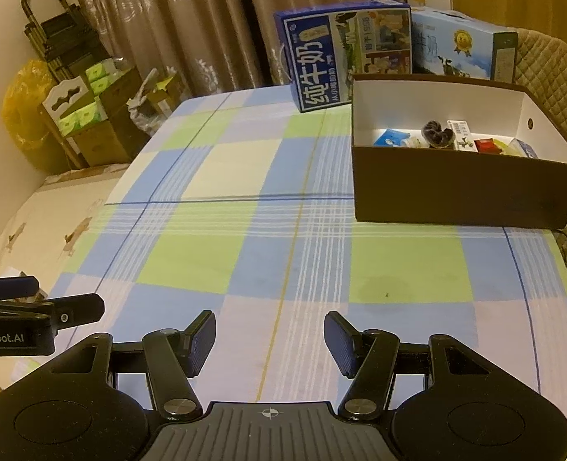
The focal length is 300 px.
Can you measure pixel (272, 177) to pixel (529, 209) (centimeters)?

Roughly 40.1 cm in a straight line.

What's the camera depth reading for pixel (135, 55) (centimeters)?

It's 156.6 cm away.

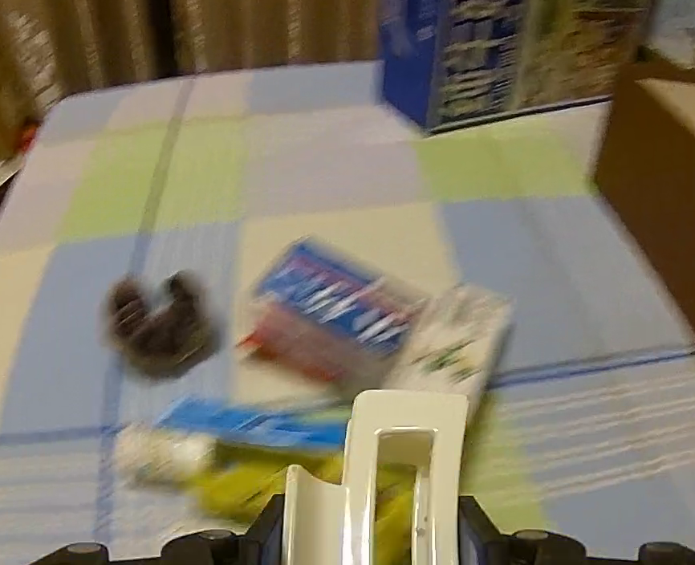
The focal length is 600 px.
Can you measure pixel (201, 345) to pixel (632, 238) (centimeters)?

Roughly 32.2 cm in a straight line.

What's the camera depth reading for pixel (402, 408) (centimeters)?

It's 15.0 cm away.

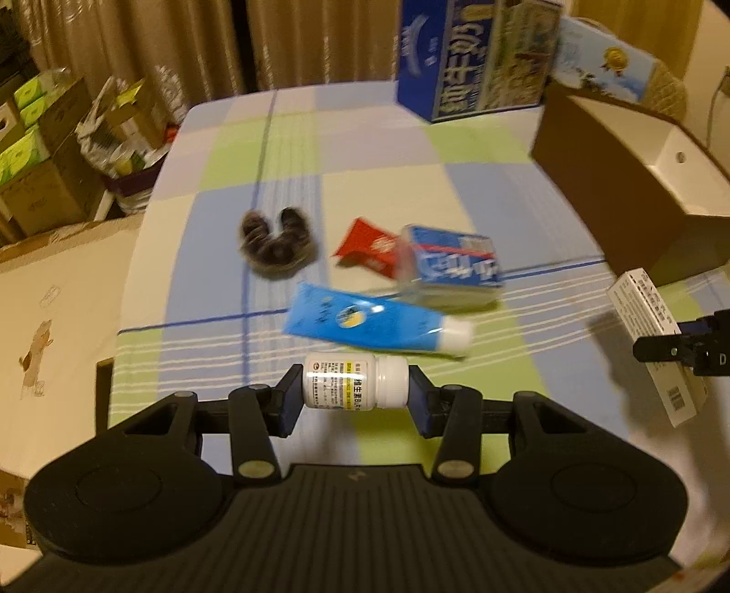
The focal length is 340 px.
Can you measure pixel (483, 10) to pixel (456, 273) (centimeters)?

Roughly 37.3 cm in a straight line.

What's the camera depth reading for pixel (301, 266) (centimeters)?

It's 29.0 cm away.

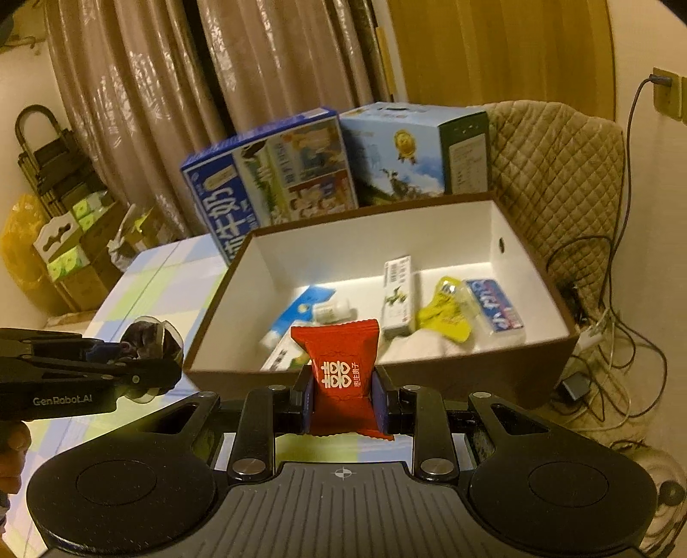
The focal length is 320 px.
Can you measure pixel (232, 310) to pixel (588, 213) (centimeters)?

Roughly 72.7 cm in a straight line.

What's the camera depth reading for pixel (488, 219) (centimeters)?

It's 39.6 cm away.

